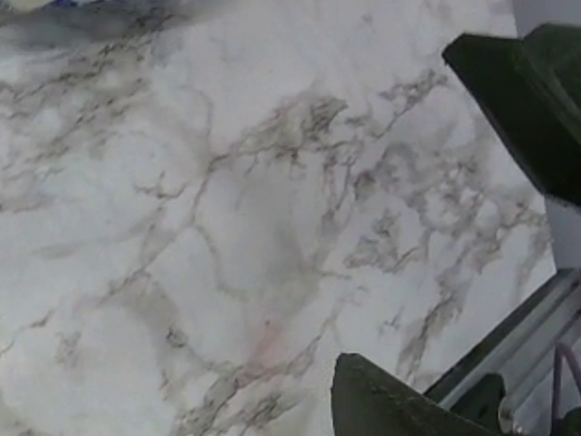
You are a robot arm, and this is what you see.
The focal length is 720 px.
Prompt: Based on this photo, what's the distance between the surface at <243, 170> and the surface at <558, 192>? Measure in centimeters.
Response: Around 15.3 cm

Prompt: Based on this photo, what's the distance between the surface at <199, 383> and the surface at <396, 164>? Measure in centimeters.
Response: Around 23.2 cm

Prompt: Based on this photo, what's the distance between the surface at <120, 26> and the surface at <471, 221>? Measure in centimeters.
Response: Around 35.8 cm

